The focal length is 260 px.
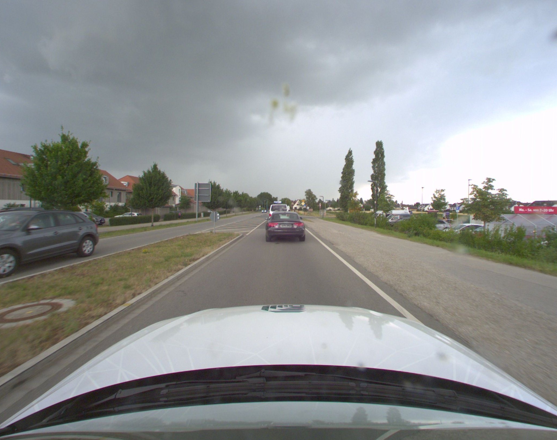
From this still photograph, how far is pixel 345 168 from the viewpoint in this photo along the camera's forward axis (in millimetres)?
59504

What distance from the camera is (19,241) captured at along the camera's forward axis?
21.5 feet

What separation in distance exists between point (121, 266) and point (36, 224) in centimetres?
281

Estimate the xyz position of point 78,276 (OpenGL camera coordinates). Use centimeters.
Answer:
(-445, -124, -594)

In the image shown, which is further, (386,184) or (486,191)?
(386,184)

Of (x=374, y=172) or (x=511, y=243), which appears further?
(x=374, y=172)

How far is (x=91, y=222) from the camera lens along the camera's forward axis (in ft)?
29.5

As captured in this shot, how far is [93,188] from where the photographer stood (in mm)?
17983

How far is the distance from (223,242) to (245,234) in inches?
162

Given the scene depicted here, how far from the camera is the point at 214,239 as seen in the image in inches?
486

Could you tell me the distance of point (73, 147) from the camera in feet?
55.9

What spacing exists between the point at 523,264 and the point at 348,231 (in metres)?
11.5

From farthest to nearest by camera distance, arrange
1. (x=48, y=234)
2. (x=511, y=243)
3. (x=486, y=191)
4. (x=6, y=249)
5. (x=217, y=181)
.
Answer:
1. (x=217, y=181)
2. (x=486, y=191)
3. (x=511, y=243)
4. (x=48, y=234)
5. (x=6, y=249)

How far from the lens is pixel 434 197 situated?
58738 millimetres

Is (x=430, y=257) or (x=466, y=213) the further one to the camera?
(x=466, y=213)

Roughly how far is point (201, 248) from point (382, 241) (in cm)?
884

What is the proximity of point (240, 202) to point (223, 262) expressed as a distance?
6935 centimetres

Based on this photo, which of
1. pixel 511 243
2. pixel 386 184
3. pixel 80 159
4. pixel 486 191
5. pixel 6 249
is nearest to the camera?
pixel 6 249

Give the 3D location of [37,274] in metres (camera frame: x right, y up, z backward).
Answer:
(-5.52, -1.22, -6.11)

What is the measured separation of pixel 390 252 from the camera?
9784 mm

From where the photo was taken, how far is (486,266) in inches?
305

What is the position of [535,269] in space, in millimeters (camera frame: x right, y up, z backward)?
(7161, -1346, -7337)

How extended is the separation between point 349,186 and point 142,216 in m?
41.3
